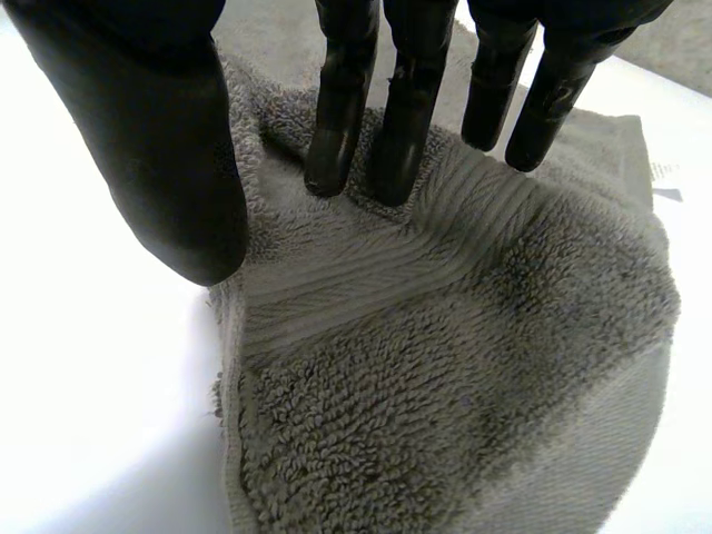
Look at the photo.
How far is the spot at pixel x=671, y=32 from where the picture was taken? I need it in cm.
57.6 centimeters
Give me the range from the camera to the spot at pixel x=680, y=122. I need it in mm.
486 millimeters
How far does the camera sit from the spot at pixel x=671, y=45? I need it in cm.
58.0 centimeters
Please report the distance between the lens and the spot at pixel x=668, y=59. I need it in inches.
23.1 inches
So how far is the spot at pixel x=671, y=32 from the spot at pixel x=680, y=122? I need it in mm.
183 millimeters
